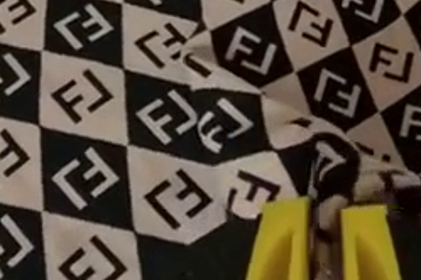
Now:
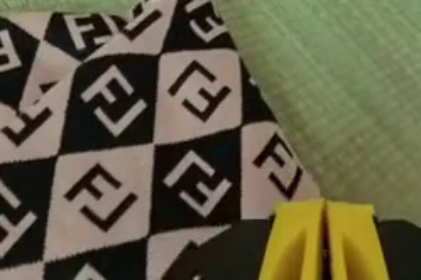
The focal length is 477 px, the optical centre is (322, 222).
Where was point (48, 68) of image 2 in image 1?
out of view
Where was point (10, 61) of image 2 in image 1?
out of view
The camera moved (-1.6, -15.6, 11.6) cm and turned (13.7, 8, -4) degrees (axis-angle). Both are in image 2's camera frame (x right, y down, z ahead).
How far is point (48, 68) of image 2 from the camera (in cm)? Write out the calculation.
Same point in image 1: out of view, so can't triangulate
Estimated depth: about 21.0 cm
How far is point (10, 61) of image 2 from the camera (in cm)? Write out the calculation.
Same point in image 1: out of view, so can't triangulate
Estimated depth: about 20.1 cm
